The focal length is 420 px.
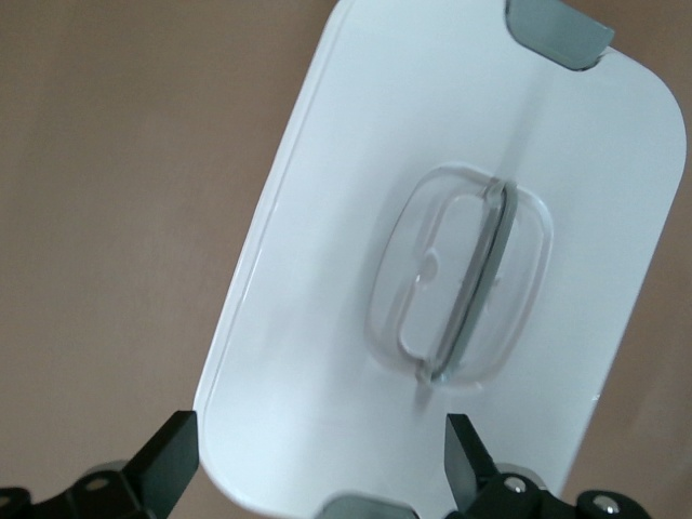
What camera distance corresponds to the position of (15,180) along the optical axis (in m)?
0.337

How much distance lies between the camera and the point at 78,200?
346 millimetres

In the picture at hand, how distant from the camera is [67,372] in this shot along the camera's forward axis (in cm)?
35.7

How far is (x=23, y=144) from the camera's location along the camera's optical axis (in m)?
0.335

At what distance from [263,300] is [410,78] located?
0.481ft

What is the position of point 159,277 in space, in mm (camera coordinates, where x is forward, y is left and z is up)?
(362, 165, -11)

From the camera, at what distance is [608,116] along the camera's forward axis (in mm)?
252

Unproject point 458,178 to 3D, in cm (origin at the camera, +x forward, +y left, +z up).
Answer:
(24.3, -6.4, 4.9)

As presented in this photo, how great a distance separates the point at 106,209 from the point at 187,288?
9.3 cm

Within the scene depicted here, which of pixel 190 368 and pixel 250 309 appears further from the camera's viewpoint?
pixel 190 368

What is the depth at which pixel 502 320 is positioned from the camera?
0.257 metres

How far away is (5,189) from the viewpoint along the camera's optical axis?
337 millimetres

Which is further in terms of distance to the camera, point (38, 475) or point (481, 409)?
point (38, 475)

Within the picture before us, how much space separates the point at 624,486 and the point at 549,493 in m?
0.475

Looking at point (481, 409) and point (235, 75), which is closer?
point (481, 409)

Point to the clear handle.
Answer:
[477, 283]

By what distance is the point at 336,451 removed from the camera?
24.3cm

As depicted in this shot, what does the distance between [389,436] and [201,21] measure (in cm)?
35.1
